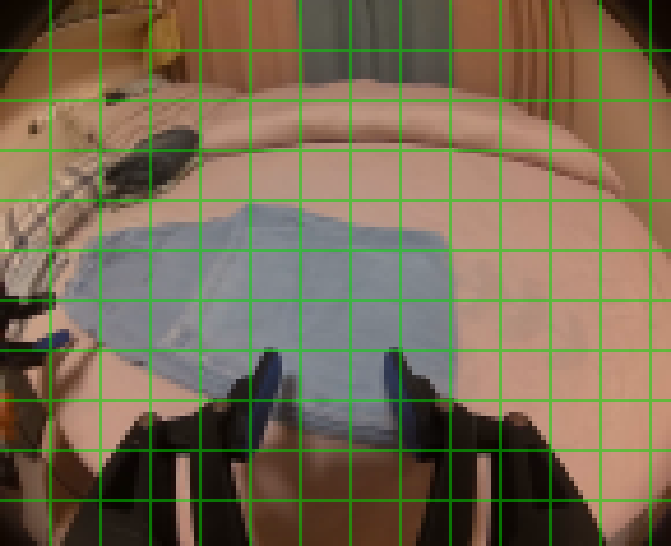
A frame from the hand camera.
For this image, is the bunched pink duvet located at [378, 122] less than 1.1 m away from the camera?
yes
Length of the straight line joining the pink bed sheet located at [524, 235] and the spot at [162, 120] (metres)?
1.134 m
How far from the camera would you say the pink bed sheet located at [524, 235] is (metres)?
0.232 m
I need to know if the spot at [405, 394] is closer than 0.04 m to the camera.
no
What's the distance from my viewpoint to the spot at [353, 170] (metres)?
0.382 m
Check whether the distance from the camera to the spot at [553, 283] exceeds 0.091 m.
yes
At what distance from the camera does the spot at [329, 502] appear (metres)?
0.098 m
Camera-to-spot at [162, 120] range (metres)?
0.675 m
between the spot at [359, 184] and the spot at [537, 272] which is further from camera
the spot at [359, 184]
